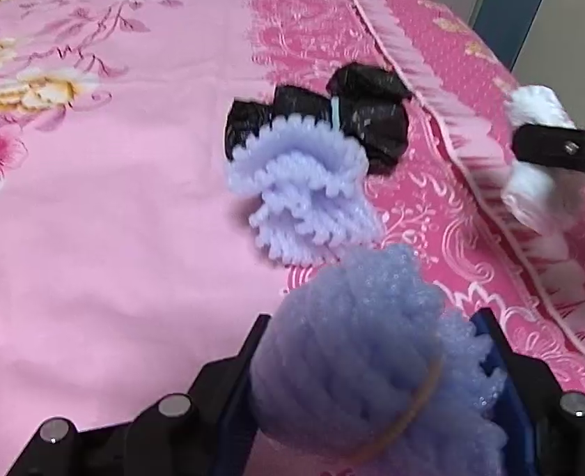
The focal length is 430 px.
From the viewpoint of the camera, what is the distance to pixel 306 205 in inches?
7.13

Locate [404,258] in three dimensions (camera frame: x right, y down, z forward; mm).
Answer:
(25, 5, 93)

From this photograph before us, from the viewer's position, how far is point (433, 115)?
12.12 inches

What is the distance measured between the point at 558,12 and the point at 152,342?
147.1 cm

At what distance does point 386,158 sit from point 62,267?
191mm

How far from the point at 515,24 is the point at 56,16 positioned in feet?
4.932

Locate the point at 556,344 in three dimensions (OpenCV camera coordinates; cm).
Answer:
(12.8, 5.5, 17.8)

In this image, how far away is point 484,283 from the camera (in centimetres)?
20.6

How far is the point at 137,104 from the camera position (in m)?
0.280

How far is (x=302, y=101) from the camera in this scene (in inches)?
9.90

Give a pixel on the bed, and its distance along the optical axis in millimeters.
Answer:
(24, 270), 188 millimeters

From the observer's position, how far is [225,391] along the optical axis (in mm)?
87

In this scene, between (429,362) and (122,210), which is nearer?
(429,362)

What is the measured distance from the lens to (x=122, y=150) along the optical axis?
0.248 metres

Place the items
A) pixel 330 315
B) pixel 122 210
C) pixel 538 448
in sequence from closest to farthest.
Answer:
pixel 538 448, pixel 330 315, pixel 122 210

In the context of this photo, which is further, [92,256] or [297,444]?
[92,256]

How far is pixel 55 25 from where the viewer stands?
37.3 centimetres

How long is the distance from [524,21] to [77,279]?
1.593 m
